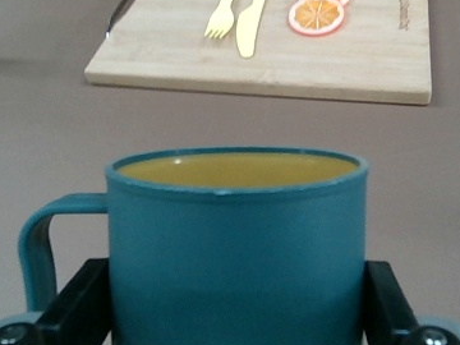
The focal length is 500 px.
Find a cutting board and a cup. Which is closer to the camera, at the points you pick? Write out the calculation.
Cutting board: at (373, 59), depth: about 45.6 cm
Cup: at (237, 240), depth: about 10.9 cm
Compare the depths: 10.9 < 45.6
Answer: cup
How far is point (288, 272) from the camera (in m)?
0.112
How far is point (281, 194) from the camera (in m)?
0.110
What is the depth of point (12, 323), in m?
0.117
